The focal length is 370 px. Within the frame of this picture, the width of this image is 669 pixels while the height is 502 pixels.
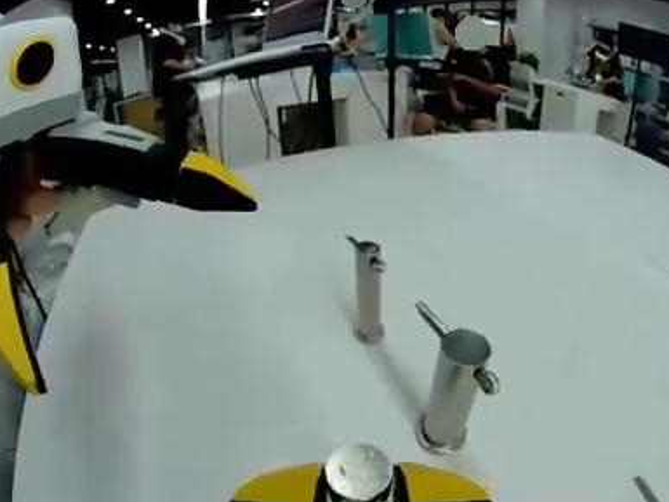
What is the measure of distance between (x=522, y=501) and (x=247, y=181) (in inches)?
17.94

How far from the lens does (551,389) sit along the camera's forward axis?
0.561 feet

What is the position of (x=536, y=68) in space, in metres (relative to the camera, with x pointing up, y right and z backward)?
(2.261, 2.333, -3.529)

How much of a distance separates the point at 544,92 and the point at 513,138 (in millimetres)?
3033

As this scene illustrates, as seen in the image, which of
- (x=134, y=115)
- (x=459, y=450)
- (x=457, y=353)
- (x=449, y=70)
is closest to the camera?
(x=457, y=353)

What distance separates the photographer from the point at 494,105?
2109mm

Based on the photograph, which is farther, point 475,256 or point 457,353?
point 475,256

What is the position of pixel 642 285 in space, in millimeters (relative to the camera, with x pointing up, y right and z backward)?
(-19, 275, -245)

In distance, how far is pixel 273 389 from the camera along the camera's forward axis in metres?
0.189

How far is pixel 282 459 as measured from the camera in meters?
0.152

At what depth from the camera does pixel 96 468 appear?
142 mm

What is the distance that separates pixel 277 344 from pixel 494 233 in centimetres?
22.5

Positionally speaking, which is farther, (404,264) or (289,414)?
(404,264)

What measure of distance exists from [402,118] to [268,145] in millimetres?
808

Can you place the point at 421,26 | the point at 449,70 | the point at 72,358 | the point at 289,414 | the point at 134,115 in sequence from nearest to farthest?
1. the point at 289,414
2. the point at 72,358
3. the point at 421,26
4. the point at 449,70
5. the point at 134,115

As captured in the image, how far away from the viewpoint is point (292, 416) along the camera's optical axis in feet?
0.570

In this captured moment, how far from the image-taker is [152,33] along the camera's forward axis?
391.4 centimetres

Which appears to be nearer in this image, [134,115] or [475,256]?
[475,256]

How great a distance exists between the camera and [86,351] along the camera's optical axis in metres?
0.220

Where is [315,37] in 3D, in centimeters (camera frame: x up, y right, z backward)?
(39.3, -3.6, -59.3)

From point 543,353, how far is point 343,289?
144mm

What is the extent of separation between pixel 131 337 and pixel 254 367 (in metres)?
0.103

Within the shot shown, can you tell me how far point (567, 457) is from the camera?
0.439 feet
